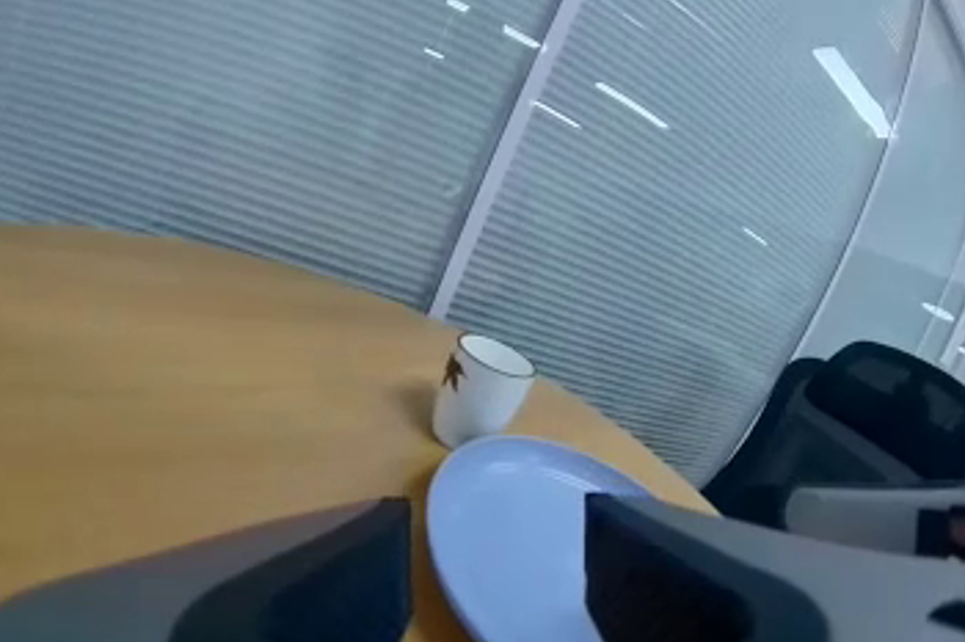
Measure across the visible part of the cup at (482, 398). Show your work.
True size ~ 6.9 cm
Edge pixels: (442, 381), (516, 412)
Size in the image = sqrt((516 - 442)**2 + (412 - 381)**2) = 80 px
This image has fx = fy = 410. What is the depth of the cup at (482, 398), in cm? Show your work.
Depth = focal length * true size / size in the image = 410 * 6.9 / 80 = 35.4 cm
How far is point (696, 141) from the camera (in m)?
0.754
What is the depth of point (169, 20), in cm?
45.0
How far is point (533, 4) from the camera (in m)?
0.596
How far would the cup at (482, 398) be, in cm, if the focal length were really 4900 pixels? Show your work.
Depth = focal length * true size / size in the image = 4900 * 6.9 / 80 = 422.6 cm
